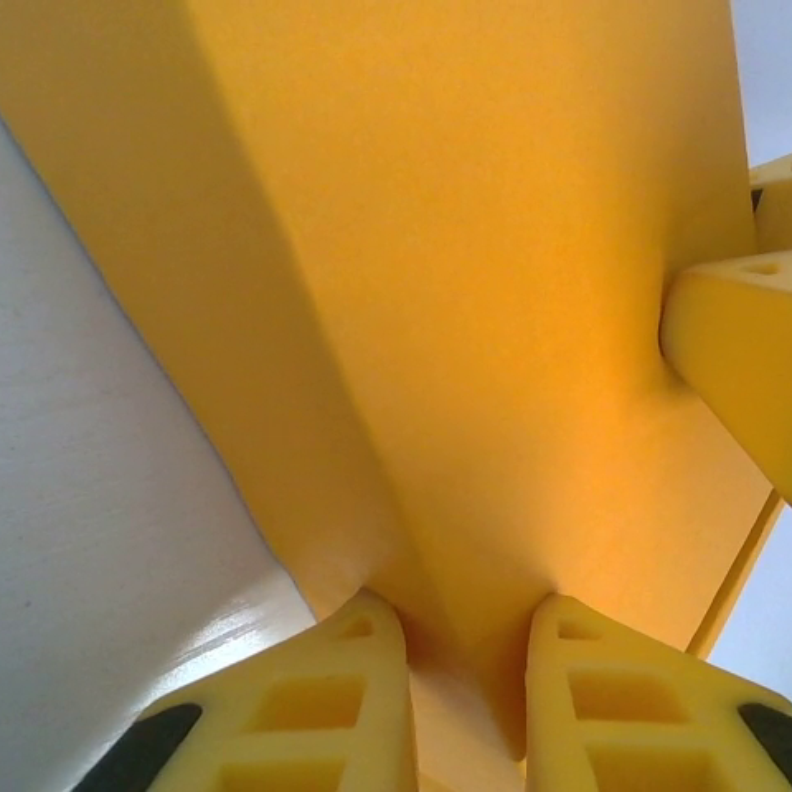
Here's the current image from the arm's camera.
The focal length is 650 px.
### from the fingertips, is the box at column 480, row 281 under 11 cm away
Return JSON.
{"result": true}

